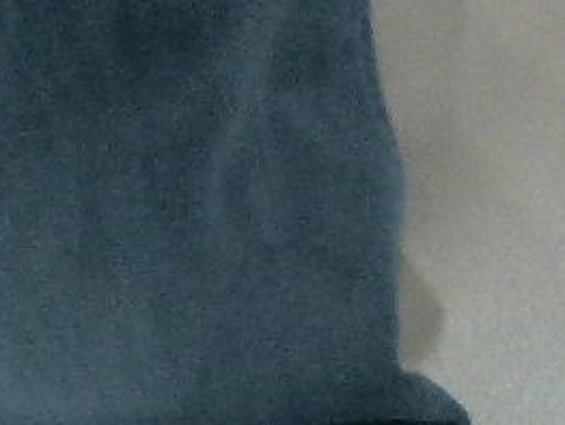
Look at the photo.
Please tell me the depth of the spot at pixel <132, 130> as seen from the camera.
0.175 m
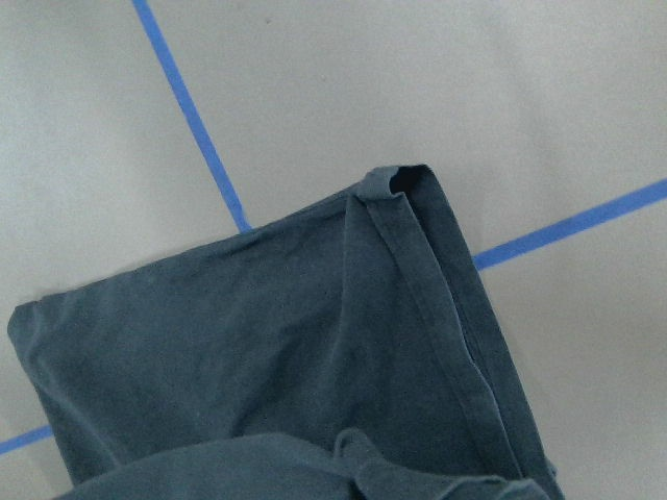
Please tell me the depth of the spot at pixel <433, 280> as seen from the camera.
0.282 m
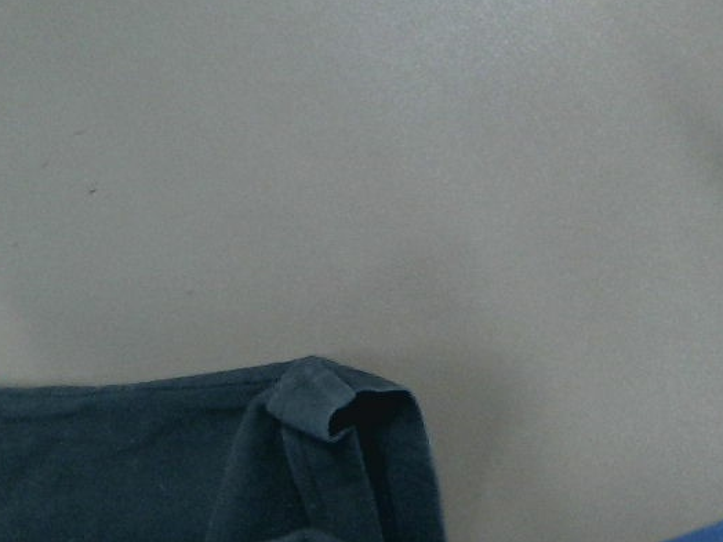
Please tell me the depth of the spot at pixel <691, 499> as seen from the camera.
0.194 m
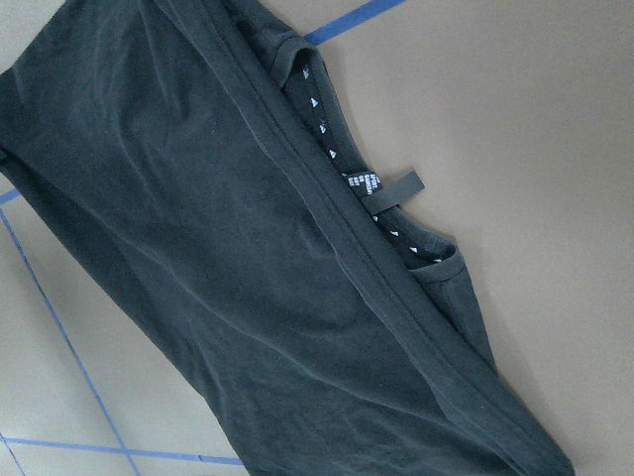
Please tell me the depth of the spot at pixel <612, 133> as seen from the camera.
0.268 m
